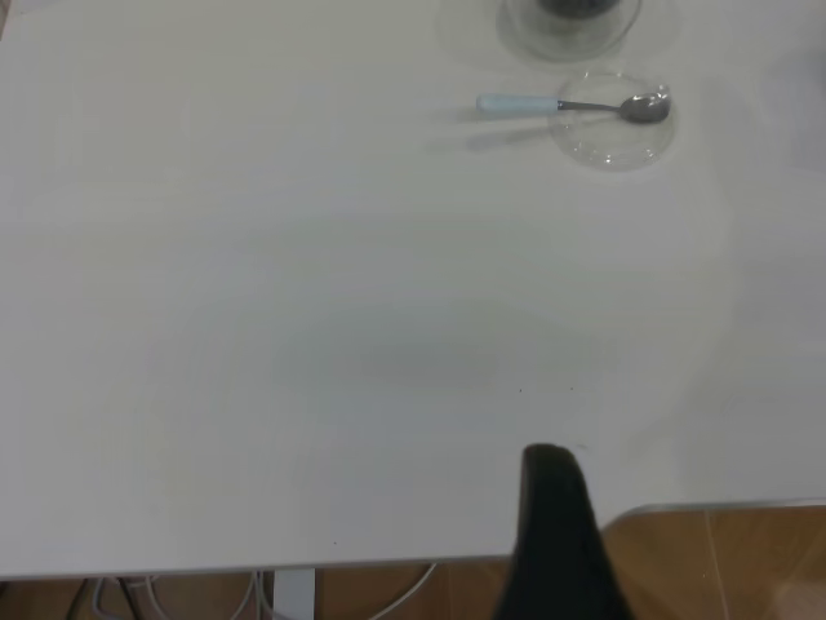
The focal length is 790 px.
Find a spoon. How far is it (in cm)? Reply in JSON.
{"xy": [652, 106], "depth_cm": 57.7}
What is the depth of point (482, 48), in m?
0.608
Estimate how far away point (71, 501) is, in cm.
47.0
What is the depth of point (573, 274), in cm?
52.6
